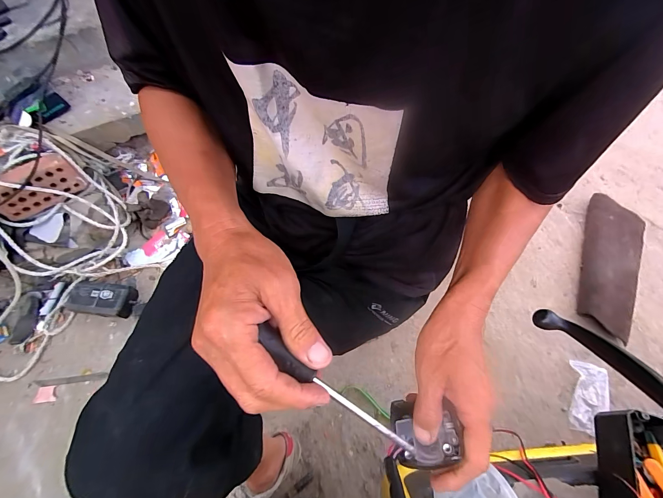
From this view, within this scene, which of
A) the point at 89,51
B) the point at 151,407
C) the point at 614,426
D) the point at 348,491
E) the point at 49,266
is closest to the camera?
the point at 151,407

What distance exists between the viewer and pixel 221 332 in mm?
184

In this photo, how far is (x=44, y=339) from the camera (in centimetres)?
87.1

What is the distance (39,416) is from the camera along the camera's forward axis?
799 mm

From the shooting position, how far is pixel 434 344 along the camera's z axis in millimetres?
280

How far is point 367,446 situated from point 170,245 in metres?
0.874

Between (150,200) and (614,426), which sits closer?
(614,426)

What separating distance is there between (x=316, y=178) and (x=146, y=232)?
966 millimetres

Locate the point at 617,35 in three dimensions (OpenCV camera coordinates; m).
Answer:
(0.172, -0.128, 0.180)

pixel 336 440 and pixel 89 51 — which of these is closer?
pixel 336 440

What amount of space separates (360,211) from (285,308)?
0.546 feet

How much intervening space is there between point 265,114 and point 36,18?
1361 mm

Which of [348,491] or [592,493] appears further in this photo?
[348,491]

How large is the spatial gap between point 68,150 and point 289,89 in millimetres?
1071

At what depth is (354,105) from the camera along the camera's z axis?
8.36 inches

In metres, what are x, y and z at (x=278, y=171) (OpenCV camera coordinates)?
(-0.060, -0.088, 0.340)

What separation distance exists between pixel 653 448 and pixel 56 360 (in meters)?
1.342

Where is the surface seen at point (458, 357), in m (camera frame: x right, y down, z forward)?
(0.113, 0.096, 0.268)

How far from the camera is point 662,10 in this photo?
168 millimetres

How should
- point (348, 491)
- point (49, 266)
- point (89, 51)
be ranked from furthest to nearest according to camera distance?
point (89, 51), point (49, 266), point (348, 491)

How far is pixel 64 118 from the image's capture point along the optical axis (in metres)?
0.960

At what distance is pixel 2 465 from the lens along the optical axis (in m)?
0.725

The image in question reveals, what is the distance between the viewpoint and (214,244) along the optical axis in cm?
23.5
